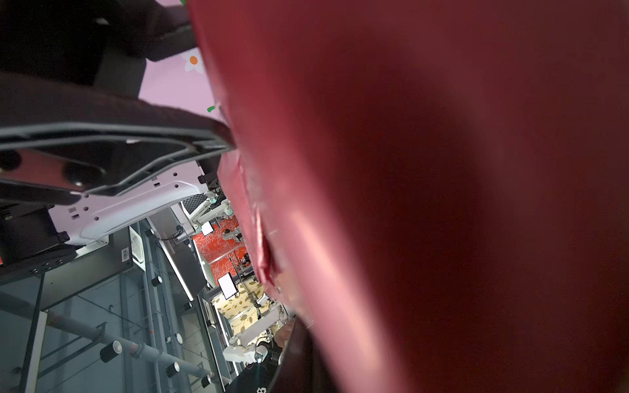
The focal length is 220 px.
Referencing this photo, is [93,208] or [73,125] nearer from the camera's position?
[73,125]

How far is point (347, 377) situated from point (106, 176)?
0.353 feet

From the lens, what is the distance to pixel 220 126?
0.063 metres

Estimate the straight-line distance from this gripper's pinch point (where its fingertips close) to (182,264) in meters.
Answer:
0.957

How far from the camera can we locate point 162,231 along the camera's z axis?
831mm

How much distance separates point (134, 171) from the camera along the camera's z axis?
8.3 cm

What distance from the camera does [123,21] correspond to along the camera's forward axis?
9.3 centimetres

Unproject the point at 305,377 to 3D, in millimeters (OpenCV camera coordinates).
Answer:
(-2, 48, 60)

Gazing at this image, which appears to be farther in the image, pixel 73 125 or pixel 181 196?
pixel 181 196

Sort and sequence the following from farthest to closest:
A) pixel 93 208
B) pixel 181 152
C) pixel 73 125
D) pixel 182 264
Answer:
pixel 182 264, pixel 93 208, pixel 181 152, pixel 73 125

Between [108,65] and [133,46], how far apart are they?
1.5cm

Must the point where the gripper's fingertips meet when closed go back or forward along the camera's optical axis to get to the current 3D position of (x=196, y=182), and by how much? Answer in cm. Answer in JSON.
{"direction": "forward", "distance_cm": 27.7}

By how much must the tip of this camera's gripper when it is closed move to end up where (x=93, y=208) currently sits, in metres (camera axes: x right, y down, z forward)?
(-0.310, -0.027, 0.220)

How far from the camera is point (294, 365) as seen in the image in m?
0.062

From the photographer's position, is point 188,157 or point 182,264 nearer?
point 188,157

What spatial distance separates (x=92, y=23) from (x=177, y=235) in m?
0.920

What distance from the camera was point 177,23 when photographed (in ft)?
0.301

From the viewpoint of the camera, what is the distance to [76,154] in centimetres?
7.9

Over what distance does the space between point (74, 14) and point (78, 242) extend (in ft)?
1.129

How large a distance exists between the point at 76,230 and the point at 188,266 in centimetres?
66.9

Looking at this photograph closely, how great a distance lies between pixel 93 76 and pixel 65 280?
868 millimetres

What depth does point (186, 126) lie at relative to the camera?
0.190ft

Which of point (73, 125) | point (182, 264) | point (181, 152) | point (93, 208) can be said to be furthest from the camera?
point (182, 264)

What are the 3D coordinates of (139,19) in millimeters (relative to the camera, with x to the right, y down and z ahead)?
(-76, -71, 97)

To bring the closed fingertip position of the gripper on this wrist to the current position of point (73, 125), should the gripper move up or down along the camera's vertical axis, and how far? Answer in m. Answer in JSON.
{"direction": "up", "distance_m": 0.065}

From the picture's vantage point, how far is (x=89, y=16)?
0.094 metres

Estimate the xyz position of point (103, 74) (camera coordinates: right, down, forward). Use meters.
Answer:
(-0.094, -0.049, 0.099)
